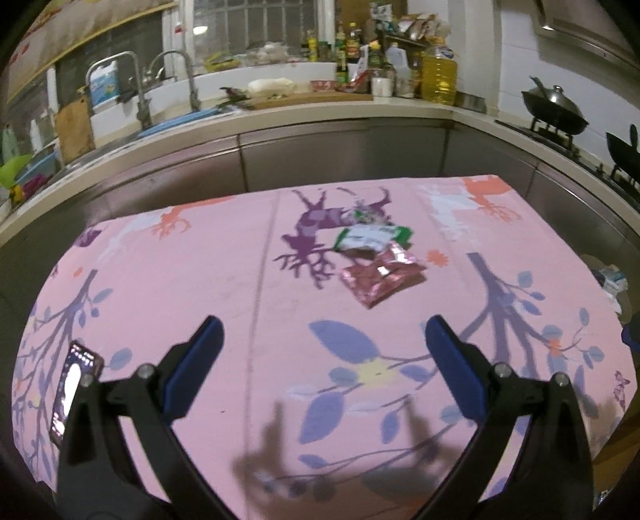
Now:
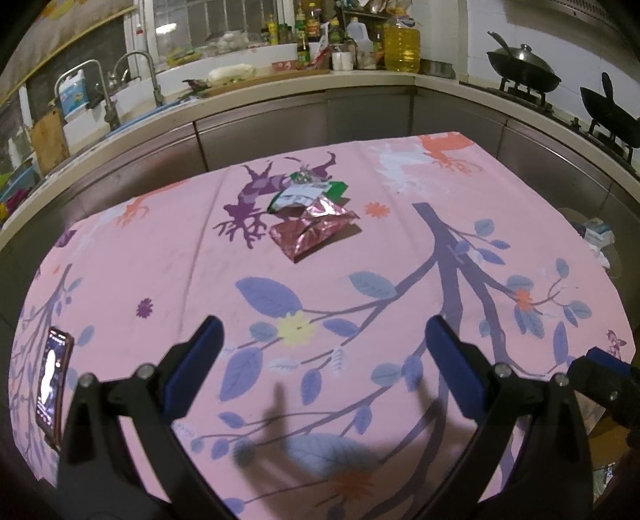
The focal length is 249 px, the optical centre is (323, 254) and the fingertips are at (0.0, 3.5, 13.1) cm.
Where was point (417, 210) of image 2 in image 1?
[471, 260]
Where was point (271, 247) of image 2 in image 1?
[342, 289]
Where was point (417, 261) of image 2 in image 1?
[474, 311]
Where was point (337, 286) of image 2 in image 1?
[410, 334]
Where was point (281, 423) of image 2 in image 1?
[362, 461]
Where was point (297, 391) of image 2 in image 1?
[377, 432]
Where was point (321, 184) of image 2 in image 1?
[389, 228]
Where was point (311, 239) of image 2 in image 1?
[385, 286]
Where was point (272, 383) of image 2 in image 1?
[354, 425]
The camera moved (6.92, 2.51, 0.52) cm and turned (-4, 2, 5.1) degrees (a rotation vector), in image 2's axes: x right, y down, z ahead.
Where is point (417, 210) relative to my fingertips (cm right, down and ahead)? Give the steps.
Same point in image 1: (471, 260)
Lens distortion: too large to triangulate
Estimated depth ≈ 28.9 cm
Right of the camera ≈ 11.7 cm
Down from the camera ≈ -5.5 cm
From the fingertips = (right, down, depth) - fingertips = (11.7, -5.5, 28.9) - (0.0, 3.5, 13.1) = (11.7, -9.0, 15.8) cm
If I closed now, would that point be between the fingertips? no
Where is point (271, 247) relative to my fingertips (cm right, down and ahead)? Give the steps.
Same point in image 1: (342, 289)
Lens distortion: small
Corrected for the turn = (342, 289) rotated by (4, -2, -5.1) degrees = (335, 270)
Shift in x = 335 - 271 = 64 px
Pixels from centre = 335 - 323 = 12 px
Depth = (focal length * move right - pixels from centre * move ahead) / shift = (249 * 6.92 - 12 * 0.52) / 64 = (1723.08 - 6.24) / 64 = 1716.84 / 64 = 26.8 cm
Right of the camera = (x - centre x) * depth / focal length = (271 - 323) * 26.8 / 249 = -5.6 cm
Down from the camera = (y - centre y) * depth / focal length = (247 - 254) * 26.8 / 249 = -0.8 cm
From the fingertips = (right, down, depth) - fingertips = (-5.6, -0.8, 26.8) - (0.0, 3.5, 13.1) = (-5.6, -4.3, 13.7) cm
If I closed now, would that point be between the fingertips? no
